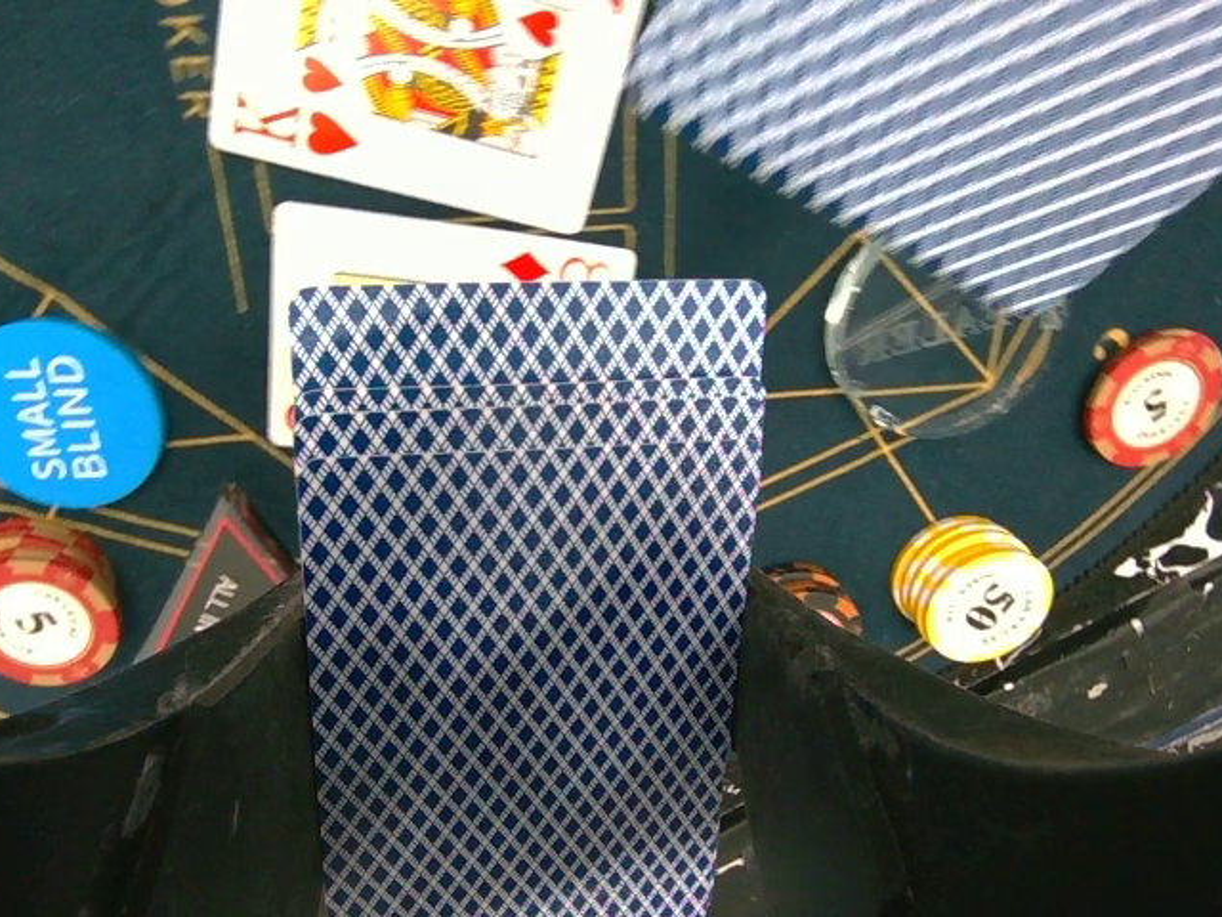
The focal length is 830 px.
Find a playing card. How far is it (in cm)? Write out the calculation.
Location: (434, 100)
Opposite edges: (210, 116), (613, 116)
Size in pixels = 613 - 210 = 403 px
Physical size ≈ 9.2 cm
Distance from the camera = focal length · physical size / size in pixels = 830 · 9.2 / 403 = 18.9 cm
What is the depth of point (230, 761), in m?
0.087
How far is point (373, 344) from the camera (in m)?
0.102
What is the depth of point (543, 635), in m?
0.114
